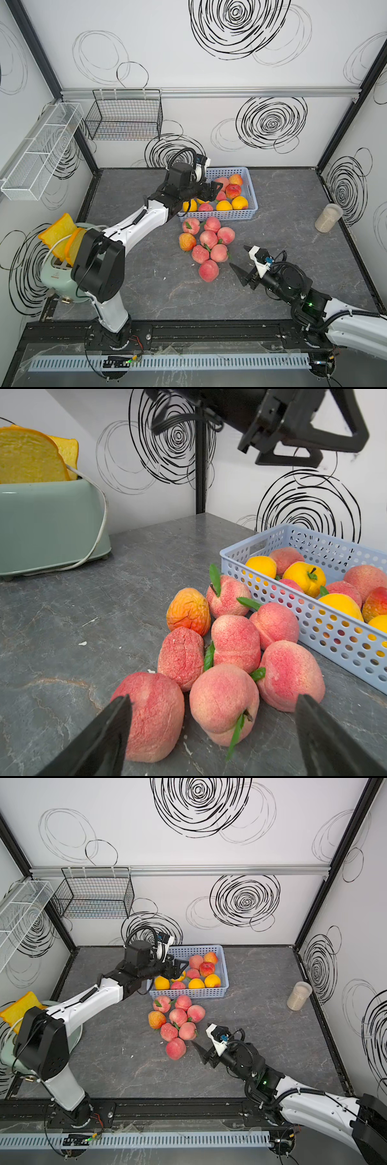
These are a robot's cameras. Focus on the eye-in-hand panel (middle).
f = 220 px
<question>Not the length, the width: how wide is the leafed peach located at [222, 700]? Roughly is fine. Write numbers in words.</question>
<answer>six centimetres</answer>
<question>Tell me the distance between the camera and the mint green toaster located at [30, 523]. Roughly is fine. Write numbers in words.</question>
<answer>forty centimetres</answer>
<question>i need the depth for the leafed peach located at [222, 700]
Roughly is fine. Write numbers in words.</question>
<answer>nineteen centimetres</answer>
